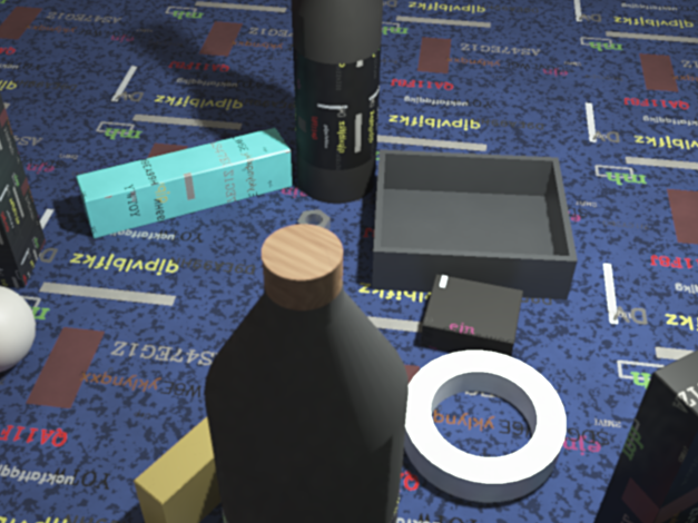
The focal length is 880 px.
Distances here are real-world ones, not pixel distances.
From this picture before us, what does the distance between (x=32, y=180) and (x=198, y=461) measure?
413mm

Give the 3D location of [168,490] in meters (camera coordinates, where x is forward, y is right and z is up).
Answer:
(0.541, -0.111, -0.141)

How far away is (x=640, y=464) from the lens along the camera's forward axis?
0.51 metres

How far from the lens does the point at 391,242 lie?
2.573ft

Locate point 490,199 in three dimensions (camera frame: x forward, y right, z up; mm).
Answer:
(829, 133, 58)

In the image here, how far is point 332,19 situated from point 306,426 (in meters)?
0.44

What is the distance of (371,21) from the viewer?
2.329 ft

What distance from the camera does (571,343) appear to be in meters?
0.70

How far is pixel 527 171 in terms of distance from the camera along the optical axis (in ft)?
2.67

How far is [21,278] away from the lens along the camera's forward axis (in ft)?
2.40

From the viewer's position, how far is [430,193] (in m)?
0.83

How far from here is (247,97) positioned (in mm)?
956

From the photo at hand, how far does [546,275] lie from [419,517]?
237 mm

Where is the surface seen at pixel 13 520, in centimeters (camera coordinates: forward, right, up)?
(58.5, -22.4, -17.3)

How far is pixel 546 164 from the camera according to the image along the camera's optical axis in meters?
0.81

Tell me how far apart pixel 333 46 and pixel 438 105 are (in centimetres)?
26.1
